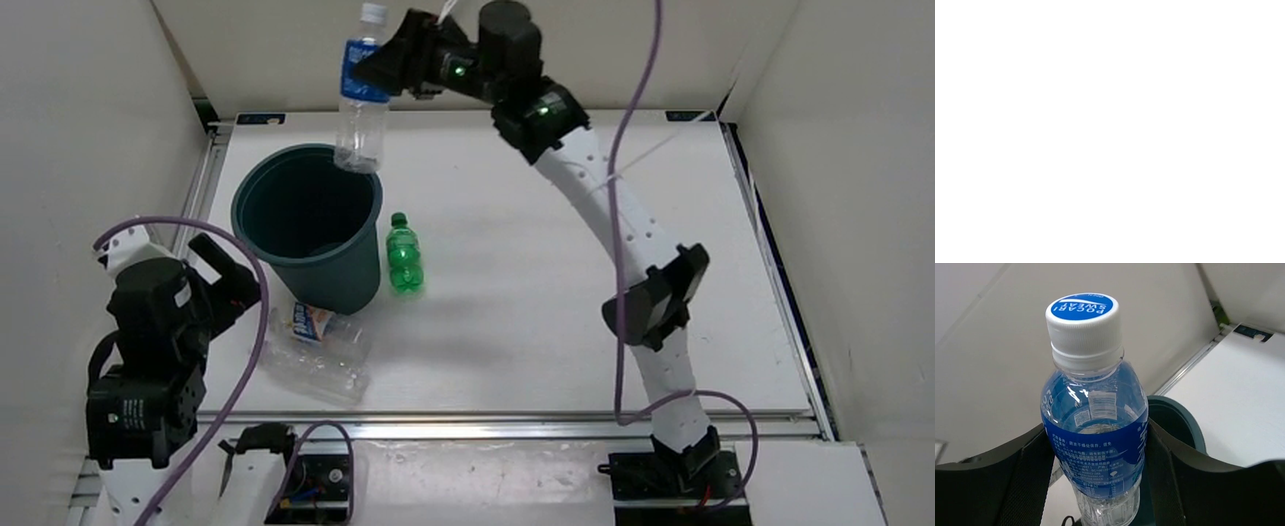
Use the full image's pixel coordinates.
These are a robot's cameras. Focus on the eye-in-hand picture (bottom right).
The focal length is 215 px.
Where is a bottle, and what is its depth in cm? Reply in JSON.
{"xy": [1096, 444], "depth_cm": 10.0}
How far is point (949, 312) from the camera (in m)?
0.445
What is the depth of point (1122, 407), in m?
0.103
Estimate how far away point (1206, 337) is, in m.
0.727
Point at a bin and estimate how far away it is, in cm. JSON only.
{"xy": [1183, 424], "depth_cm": 33.5}
